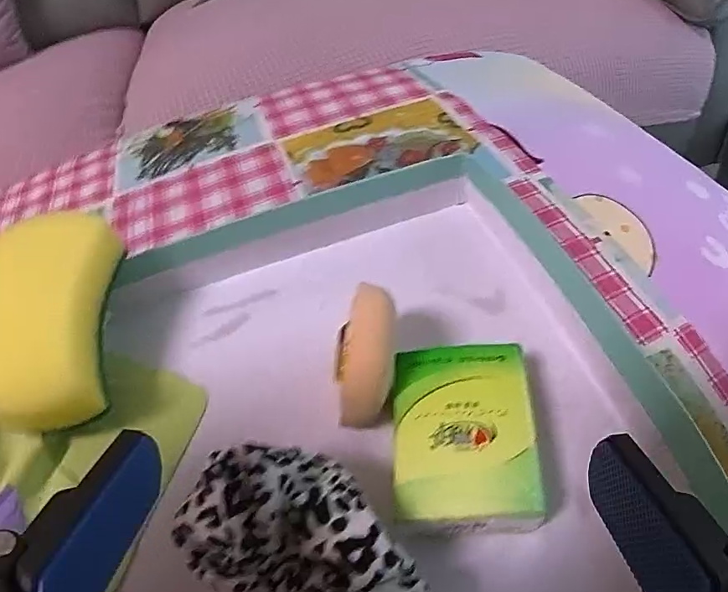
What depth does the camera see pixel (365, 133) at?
13.2 inches

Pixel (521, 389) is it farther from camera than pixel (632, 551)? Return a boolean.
true

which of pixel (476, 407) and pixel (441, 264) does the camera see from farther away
pixel (441, 264)

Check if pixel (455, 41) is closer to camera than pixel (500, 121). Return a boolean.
false

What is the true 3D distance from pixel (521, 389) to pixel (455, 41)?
16.8 inches

